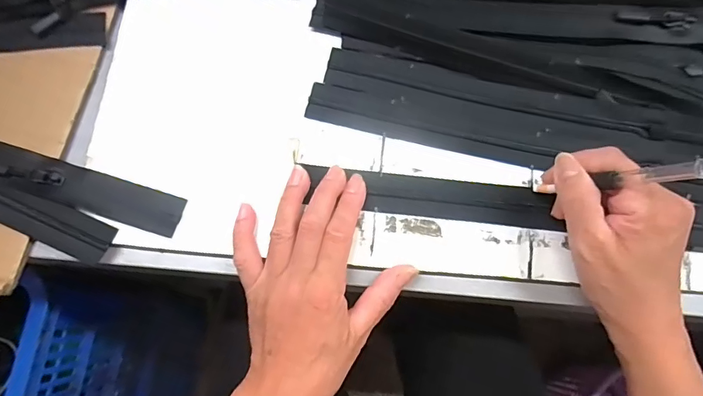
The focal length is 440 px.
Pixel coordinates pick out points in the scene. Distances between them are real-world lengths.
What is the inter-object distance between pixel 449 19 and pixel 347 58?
86 mm

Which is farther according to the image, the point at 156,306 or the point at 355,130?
the point at 156,306

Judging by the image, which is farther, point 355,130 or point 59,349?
point 59,349

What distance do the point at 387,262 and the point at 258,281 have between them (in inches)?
3.66

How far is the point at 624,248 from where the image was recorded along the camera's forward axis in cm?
26.2

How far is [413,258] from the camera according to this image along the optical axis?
0.321 meters

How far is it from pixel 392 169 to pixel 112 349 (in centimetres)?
51.6

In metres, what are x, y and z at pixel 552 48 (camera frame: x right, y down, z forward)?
(0.153, -0.113, 0.336)

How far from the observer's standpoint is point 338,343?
291 mm

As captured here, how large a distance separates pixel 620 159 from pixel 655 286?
0.256 feet

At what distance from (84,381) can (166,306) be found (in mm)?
211

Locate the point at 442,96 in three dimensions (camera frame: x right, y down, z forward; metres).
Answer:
(0.072, -0.080, 0.348)

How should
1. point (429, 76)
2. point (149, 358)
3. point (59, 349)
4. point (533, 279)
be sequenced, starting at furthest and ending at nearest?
point (149, 358) → point (59, 349) → point (429, 76) → point (533, 279)

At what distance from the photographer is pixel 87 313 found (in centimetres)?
65.1

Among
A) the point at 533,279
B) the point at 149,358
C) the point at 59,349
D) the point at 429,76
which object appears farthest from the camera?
the point at 149,358

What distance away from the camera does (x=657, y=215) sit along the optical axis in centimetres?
25.3

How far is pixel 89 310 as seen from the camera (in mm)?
653

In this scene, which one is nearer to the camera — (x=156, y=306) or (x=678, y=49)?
(x=678, y=49)

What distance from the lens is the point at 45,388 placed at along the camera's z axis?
49.0 cm

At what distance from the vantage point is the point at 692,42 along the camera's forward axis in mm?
344

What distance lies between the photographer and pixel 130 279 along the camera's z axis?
71.1 cm

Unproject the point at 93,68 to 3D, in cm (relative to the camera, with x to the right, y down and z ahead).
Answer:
(-20.8, -10.4, 35.6)

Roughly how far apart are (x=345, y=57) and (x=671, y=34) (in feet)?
0.833
